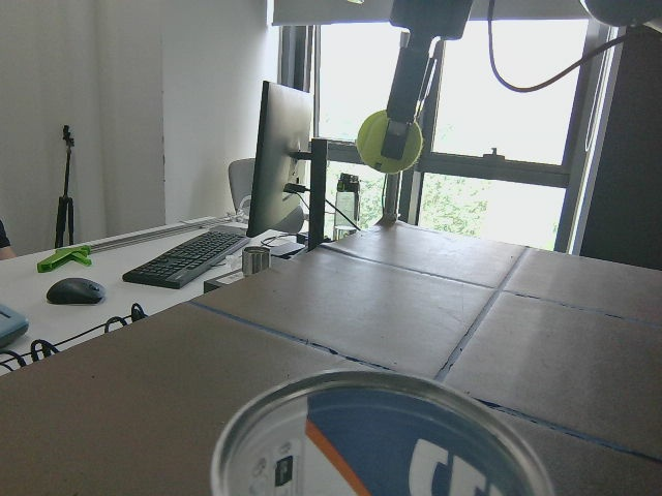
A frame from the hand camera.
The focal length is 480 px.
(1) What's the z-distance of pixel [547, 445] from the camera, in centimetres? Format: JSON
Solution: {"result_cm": 47.5}
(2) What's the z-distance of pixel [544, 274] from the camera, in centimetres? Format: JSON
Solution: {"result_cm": 103.6}
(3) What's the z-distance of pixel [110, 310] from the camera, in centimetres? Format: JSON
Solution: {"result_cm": 93.0}
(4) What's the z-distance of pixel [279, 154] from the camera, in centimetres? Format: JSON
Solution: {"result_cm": 109.9}
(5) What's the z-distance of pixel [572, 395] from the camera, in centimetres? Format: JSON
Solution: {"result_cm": 56.8}
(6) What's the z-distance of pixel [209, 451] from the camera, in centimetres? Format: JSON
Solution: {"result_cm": 43.1}
